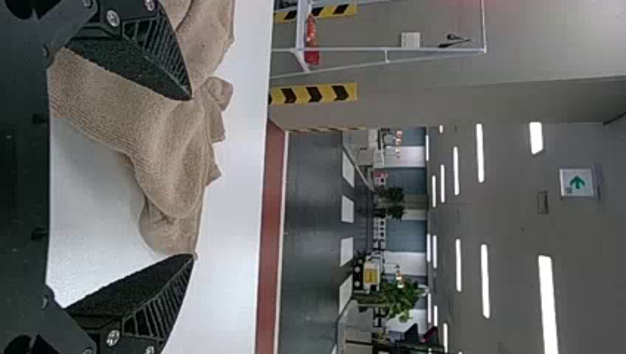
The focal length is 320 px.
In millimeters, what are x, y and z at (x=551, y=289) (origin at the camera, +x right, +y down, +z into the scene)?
(2444, 1197, 3322)

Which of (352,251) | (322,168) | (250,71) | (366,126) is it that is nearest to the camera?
(250,71)

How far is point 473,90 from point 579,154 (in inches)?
63.91

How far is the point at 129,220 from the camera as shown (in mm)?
306

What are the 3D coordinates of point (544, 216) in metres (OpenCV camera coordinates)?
(2.523, 0.452, 3.544)

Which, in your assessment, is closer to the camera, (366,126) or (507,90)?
(507,90)

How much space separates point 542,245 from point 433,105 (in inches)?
95.97

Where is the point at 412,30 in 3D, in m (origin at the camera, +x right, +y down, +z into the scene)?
(0.646, -0.993, 2.175)

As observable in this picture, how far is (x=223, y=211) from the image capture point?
485 millimetres

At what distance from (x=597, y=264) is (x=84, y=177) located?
11.499 feet

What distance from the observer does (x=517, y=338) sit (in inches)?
169.10

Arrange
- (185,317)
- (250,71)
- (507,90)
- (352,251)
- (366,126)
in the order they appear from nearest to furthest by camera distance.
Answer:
(185,317)
(250,71)
(507,90)
(366,126)
(352,251)

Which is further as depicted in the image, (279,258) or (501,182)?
(501,182)

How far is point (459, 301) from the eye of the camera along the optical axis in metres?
7.88

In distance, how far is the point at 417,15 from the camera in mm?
2186

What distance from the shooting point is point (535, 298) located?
3759 mm

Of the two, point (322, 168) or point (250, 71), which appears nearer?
point (250, 71)

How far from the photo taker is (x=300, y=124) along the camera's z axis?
2.92 meters

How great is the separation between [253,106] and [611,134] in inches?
119.61

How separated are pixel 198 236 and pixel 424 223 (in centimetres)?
1112.7

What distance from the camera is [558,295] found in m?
3.21

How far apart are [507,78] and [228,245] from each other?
2.10m

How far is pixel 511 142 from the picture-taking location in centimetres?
457.9
